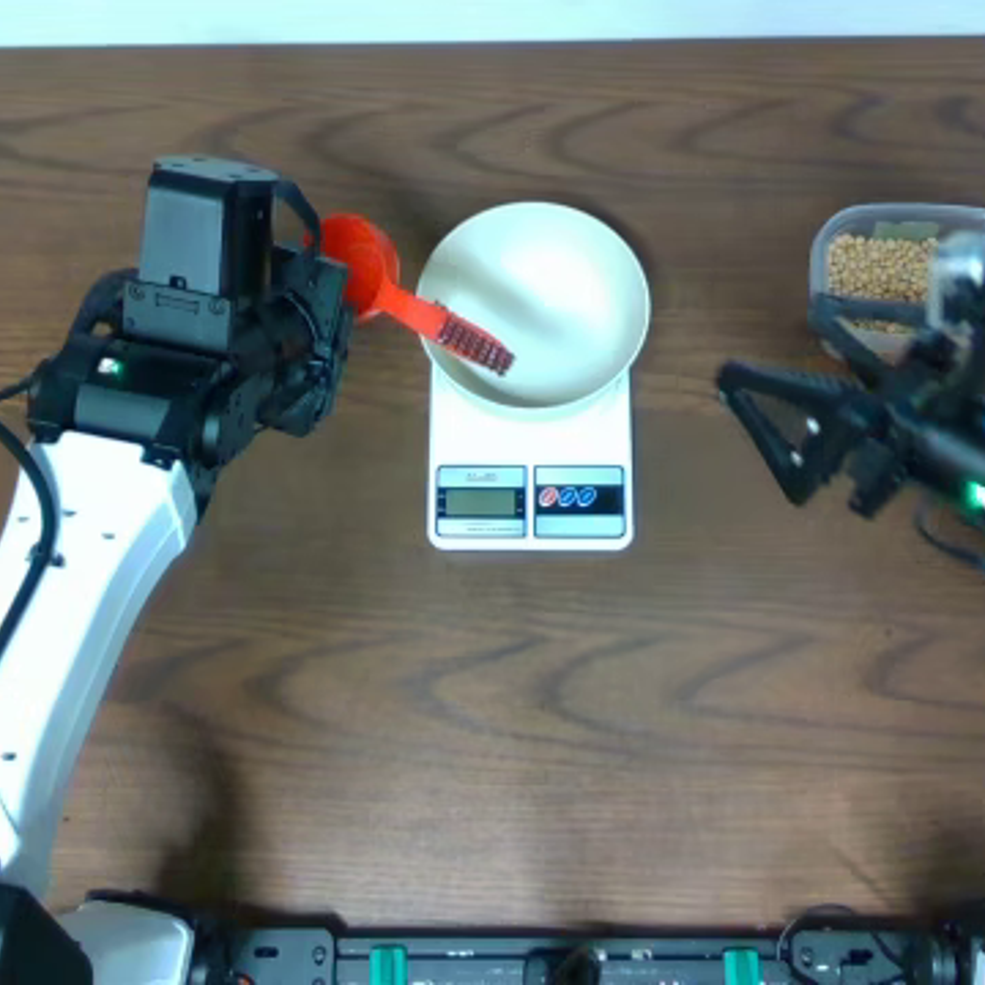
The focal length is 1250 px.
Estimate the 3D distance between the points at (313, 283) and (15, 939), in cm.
38.2
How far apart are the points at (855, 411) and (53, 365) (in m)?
0.362
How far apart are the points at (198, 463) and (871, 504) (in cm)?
32.6
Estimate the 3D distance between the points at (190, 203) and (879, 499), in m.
0.355
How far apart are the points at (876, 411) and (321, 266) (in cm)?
29.5
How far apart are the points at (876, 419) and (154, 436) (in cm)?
33.5
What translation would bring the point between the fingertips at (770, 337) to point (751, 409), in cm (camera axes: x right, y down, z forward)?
-2.0, 4.1, -3.9
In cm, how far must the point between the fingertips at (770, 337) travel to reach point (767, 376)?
6.2
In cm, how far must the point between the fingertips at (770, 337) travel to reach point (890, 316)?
6.7
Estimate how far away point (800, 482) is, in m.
0.615
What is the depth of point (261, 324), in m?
0.634
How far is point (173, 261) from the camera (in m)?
0.559
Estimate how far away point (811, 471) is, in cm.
61.0
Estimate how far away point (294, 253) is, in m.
0.674
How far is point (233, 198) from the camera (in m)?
0.562
